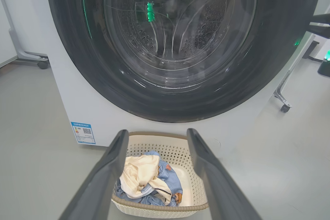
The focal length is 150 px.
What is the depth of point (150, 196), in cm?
40.4
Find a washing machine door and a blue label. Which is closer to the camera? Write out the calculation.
Washing machine door: pixel (99, 82), depth: about 36.1 cm
Blue label: pixel (82, 133), depth: about 52.2 cm
Depths: 36.1 < 52.2
Closer to the camera: washing machine door
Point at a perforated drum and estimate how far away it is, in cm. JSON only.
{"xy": [204, 33], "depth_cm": 34.6}
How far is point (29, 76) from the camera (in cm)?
89.3
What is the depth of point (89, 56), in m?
0.323
